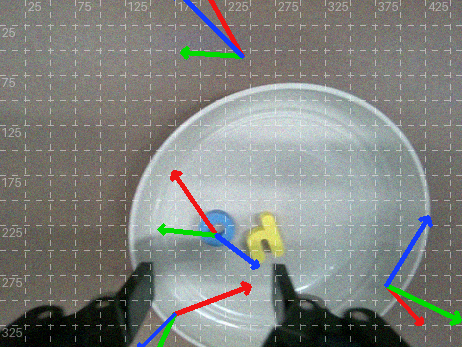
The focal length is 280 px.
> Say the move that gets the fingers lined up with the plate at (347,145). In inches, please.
right by 3.5 inches, up by 3.0 inches
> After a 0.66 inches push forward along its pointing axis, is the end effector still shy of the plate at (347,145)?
yep
